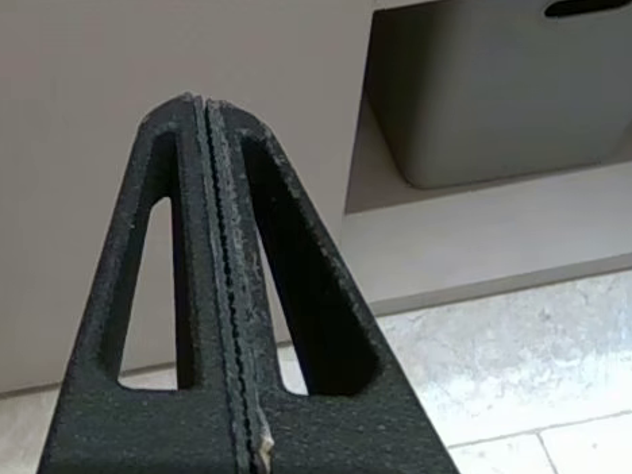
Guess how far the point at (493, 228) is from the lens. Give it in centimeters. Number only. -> 97.3
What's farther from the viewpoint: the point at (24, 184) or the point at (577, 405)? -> point at (577, 405)
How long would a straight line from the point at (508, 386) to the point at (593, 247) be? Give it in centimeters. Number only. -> 17.3
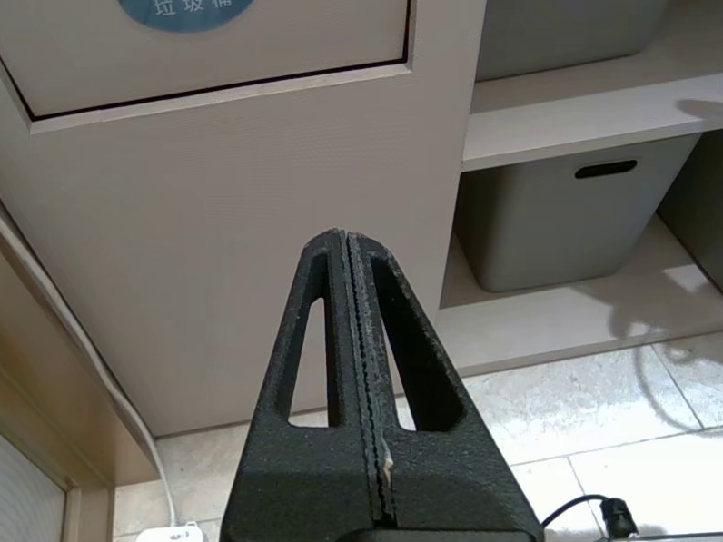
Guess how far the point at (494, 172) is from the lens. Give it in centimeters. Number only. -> 80.9
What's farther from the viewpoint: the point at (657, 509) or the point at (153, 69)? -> point at (657, 509)
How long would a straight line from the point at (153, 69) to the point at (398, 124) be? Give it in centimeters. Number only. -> 20.9
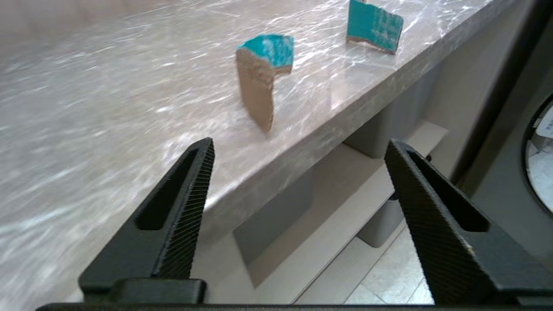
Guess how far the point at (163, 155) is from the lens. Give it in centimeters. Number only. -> 21.4
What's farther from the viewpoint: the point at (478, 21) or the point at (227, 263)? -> point at (478, 21)
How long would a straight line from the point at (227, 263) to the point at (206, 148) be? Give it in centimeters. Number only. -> 21.6
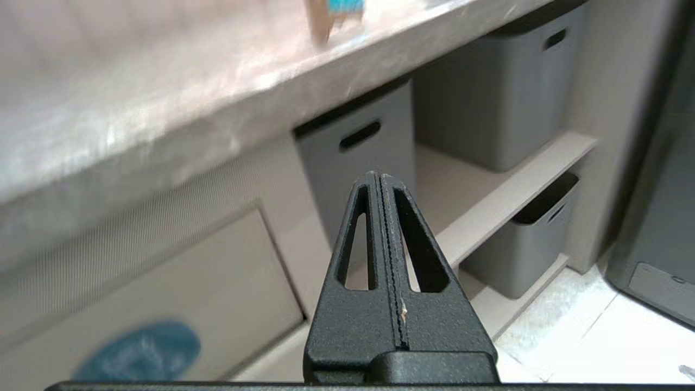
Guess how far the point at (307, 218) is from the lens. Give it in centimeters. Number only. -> 37.6
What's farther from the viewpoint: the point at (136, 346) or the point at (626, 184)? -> point at (626, 184)
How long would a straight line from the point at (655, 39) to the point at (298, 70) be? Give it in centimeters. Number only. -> 73.3
